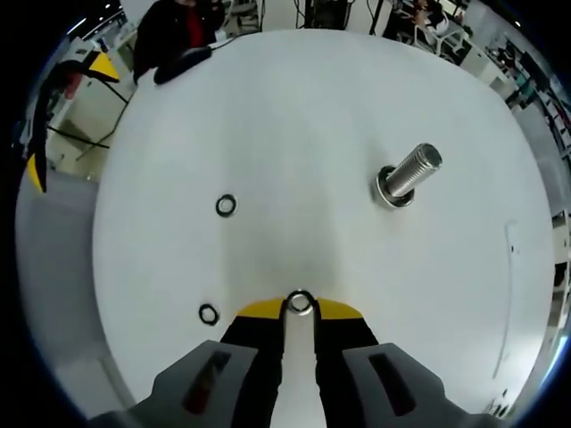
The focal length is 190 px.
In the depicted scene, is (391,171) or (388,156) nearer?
(391,171)

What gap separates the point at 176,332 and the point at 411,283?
0.687 feet

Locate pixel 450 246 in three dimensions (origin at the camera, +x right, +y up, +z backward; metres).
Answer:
(0.155, -0.028, -0.137)

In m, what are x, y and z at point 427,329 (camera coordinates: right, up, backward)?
(0.126, -0.103, -0.120)

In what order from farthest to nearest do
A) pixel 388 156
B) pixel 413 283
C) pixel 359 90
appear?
pixel 359 90, pixel 388 156, pixel 413 283

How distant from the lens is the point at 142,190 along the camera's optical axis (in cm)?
15.3

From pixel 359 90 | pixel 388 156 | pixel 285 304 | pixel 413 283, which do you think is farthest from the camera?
pixel 359 90

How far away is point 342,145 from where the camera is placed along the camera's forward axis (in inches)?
6.28

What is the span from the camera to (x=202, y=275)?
13.5cm

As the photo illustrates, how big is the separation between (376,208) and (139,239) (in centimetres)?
22.1

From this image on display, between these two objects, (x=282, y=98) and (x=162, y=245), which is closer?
(x=162, y=245)

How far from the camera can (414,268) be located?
0.134 meters

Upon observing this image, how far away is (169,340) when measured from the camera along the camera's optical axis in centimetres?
12.0

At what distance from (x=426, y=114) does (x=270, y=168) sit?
218 mm

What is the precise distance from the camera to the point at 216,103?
0.576 ft

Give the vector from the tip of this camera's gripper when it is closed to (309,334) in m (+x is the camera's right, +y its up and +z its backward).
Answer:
(0.009, -0.026, 0.001)

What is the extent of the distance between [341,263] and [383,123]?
15.1cm

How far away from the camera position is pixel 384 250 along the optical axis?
0.138 m

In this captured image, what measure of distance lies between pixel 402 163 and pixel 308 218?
8.1 centimetres

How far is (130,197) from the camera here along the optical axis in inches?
5.96

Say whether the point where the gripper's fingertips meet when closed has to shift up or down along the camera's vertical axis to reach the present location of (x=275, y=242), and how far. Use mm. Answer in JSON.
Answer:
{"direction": "up", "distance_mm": 44}

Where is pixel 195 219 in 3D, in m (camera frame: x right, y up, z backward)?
(-0.081, -0.001, -0.145)

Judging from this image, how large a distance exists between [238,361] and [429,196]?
7.65 inches

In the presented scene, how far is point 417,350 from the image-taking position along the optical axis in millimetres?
115

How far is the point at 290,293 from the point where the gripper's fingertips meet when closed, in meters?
0.010

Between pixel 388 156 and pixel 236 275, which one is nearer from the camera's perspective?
pixel 236 275

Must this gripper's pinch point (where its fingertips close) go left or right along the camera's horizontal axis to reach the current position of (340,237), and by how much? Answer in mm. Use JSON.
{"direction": "right", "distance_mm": 33}
